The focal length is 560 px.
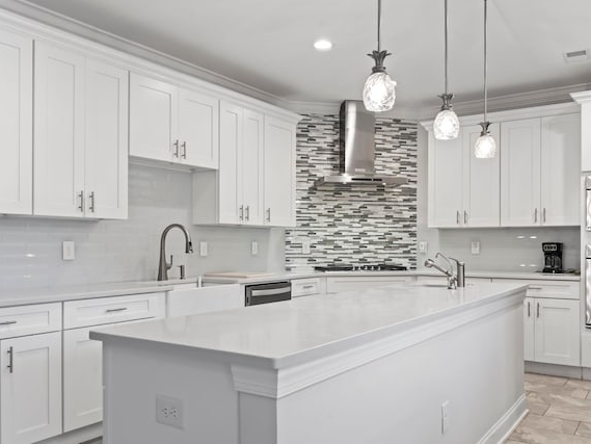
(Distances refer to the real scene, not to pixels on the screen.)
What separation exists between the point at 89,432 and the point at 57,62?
7.17ft

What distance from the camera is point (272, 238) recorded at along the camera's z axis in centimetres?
567

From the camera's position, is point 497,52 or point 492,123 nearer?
point 497,52

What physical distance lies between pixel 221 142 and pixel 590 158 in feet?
10.1

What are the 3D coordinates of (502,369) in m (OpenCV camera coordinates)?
(1.26, 0.90, 3.38)

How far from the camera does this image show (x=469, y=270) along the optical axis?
572 cm

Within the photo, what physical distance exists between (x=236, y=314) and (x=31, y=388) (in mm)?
1434

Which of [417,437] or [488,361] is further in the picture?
[488,361]

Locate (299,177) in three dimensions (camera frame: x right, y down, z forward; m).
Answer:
(0.04, -0.47, 5.88)

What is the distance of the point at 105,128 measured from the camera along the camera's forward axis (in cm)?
367

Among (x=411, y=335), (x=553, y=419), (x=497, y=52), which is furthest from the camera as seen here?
(x=497, y=52)

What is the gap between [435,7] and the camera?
3.59 m

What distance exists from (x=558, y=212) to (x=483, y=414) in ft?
8.75

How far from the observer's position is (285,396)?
1475 mm

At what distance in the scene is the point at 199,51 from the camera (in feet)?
14.6

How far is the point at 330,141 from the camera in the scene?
5.97 metres

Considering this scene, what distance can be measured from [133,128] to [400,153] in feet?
10.5

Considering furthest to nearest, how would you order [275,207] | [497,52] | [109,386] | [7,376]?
[275,207], [497,52], [7,376], [109,386]

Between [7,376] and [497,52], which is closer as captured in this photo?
[7,376]

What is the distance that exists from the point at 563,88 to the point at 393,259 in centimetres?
237

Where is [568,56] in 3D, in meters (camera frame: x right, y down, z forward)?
(2.19, -1.32, 4.45)

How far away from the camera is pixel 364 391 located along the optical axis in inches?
75.0

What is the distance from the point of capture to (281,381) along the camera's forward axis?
145 centimetres
